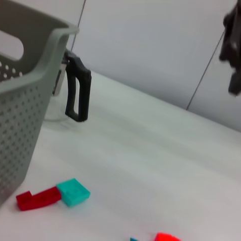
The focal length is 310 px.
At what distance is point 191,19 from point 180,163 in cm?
43.1

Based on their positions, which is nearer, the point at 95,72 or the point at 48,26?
the point at 48,26

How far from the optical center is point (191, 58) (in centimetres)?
85.0

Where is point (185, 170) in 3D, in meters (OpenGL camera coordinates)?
(0.114, -0.089, -0.545)

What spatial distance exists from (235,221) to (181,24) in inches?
21.47

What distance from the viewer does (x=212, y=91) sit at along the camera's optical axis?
0.867 metres

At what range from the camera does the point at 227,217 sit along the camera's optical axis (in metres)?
0.459

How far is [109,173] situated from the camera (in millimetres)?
451

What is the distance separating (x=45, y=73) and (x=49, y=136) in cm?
25.3

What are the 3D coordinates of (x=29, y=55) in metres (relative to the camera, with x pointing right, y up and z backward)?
(-0.103, 0.073, -0.342)

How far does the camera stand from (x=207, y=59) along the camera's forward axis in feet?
2.764

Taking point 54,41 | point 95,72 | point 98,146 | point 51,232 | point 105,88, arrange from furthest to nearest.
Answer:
point 95,72 → point 105,88 → point 98,146 → point 51,232 → point 54,41

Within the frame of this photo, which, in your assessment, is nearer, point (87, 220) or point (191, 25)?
point (87, 220)

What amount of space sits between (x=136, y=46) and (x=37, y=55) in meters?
0.568

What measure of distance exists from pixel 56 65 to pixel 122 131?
1.084 ft

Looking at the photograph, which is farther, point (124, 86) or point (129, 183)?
point (124, 86)

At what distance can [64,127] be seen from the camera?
53.4cm

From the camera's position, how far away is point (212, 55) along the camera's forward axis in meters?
0.836

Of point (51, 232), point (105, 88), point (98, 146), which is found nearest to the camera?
point (51, 232)

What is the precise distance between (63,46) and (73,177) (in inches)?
7.68

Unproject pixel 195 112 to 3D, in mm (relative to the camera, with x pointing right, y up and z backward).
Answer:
(214, 22, -898)

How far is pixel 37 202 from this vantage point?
33.4 centimetres

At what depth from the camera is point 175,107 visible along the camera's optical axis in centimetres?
87.0
